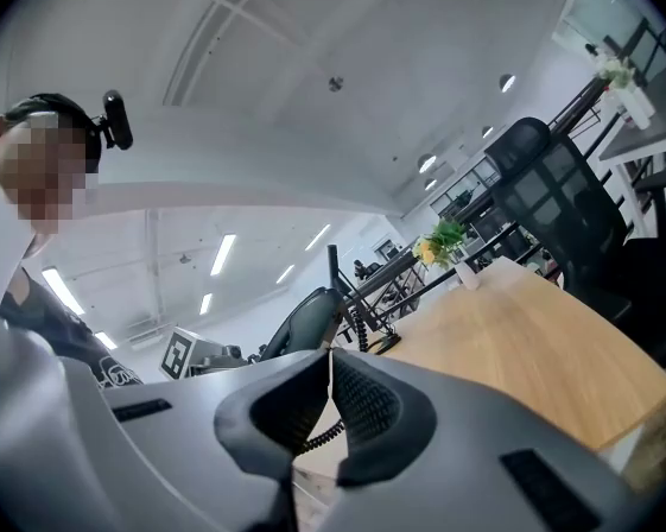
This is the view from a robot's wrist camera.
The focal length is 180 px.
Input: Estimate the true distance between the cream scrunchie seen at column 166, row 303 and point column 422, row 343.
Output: not in view
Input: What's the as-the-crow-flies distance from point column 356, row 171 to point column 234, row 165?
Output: 3.09 m
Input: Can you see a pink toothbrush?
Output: no
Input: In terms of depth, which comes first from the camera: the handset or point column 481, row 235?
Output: the handset
